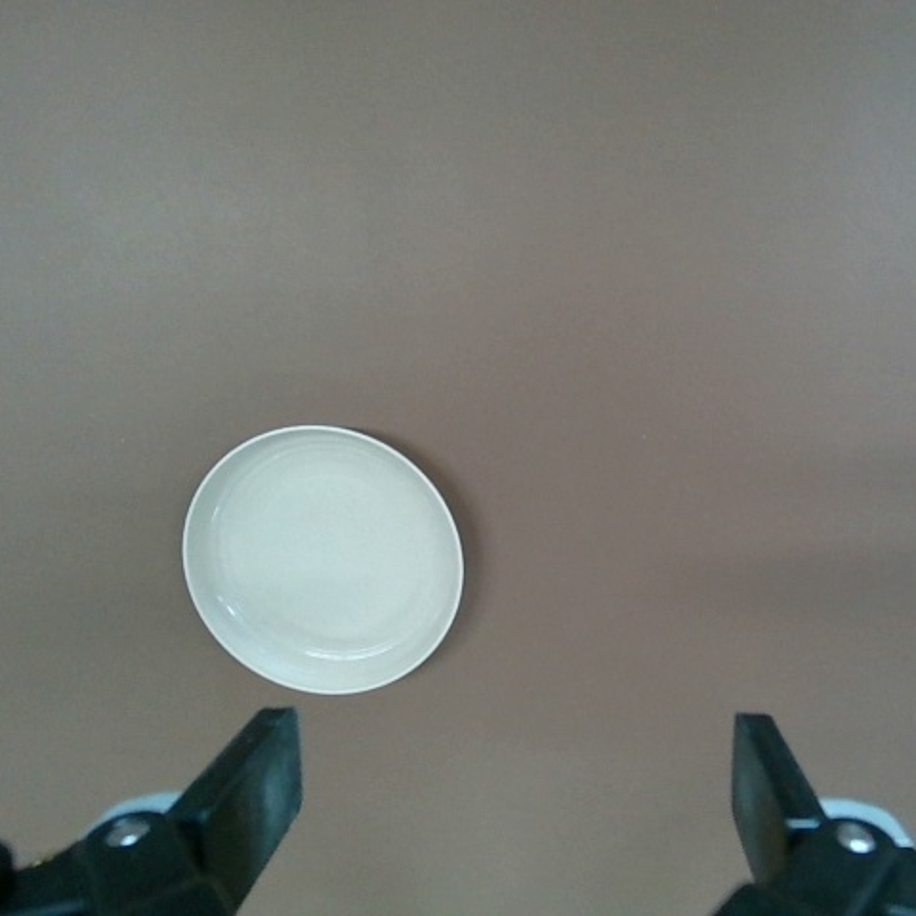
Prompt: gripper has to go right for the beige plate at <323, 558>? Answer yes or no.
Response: No

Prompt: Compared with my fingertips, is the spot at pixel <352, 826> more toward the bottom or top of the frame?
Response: Bottom

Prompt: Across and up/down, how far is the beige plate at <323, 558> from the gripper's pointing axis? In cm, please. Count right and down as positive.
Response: [-16.6, 5.4]

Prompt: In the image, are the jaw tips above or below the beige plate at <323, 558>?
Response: Below

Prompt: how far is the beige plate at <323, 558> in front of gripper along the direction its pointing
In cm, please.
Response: 37.1

